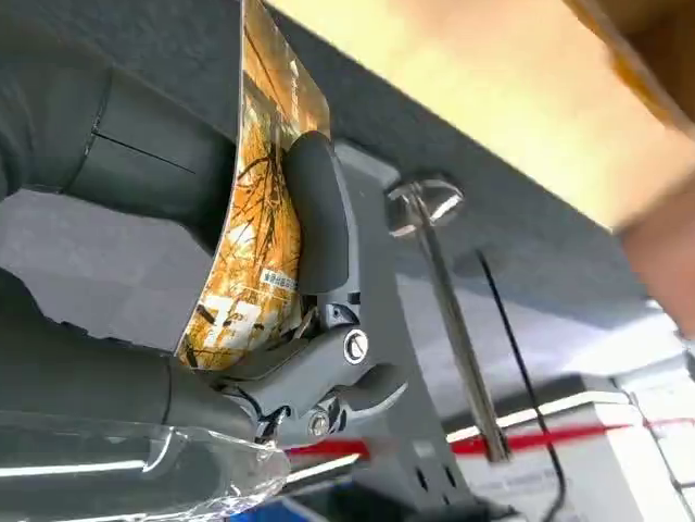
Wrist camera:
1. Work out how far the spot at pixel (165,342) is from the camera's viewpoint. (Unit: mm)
about 2520 mm
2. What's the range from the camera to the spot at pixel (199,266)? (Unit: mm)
about 1833 mm
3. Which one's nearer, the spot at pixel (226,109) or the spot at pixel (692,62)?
the spot at pixel (692,62)
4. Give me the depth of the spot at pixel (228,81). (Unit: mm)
about 1112 mm
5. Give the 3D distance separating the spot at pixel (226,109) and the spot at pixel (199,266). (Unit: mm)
about 816 mm
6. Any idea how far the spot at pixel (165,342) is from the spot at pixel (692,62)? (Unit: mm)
about 2647 mm
